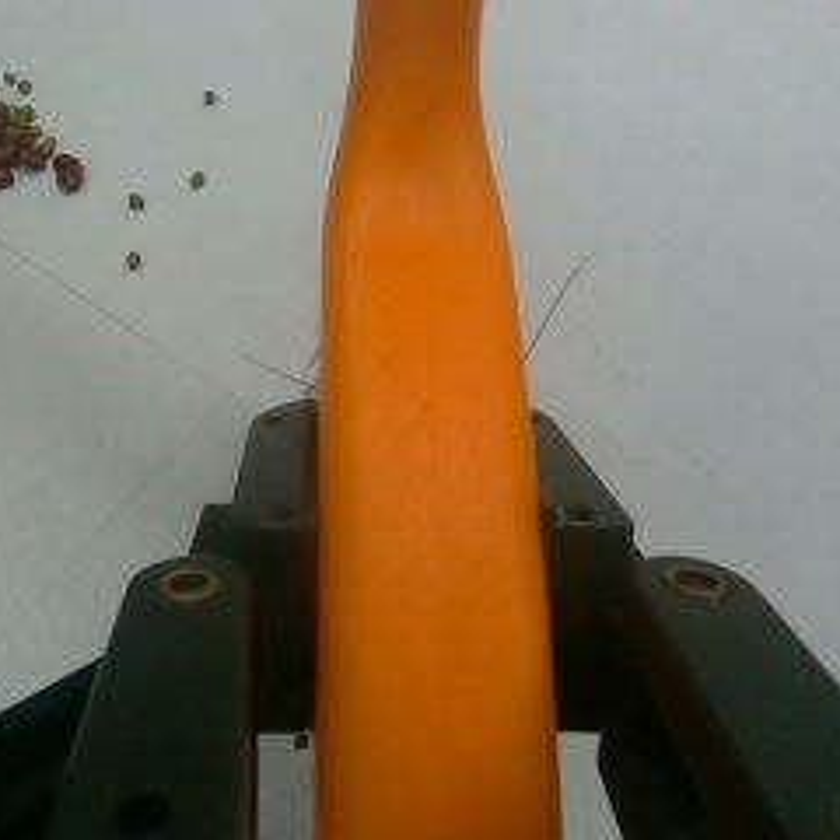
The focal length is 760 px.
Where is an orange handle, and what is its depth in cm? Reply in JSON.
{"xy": [435, 726], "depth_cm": 6.9}
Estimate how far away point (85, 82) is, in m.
0.27
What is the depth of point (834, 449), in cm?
20.0
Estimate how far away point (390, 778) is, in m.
0.07
